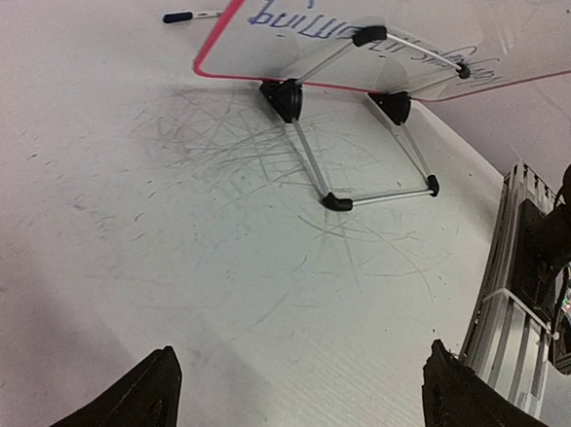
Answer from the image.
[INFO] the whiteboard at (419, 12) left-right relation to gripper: Right
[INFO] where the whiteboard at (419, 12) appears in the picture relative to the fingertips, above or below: Above
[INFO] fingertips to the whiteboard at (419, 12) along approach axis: 6.6in
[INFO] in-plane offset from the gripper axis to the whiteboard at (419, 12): Right 3.1in / up 4.7in
